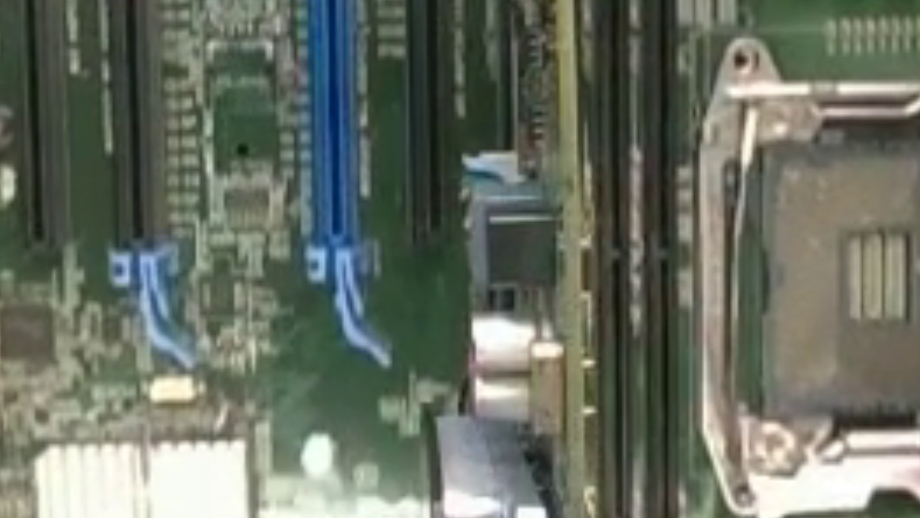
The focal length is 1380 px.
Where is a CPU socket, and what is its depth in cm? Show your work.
Position in the image: (872, 211)
Opposite edges: (872, 83), (878, 493)
Span in the image = sqrt((878 - 872)^2 + (493 - 83)^2) = 410 px
Actual span ≈ 8.7 cm
Distance = focal length * actual span / span in the image = 1380 * 8.7 / 410 = 29.3 cm
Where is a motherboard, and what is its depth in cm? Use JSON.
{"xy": [897, 47], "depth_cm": 29.3}
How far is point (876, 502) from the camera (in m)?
0.292
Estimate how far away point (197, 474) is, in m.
0.292
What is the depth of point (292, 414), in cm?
29.6
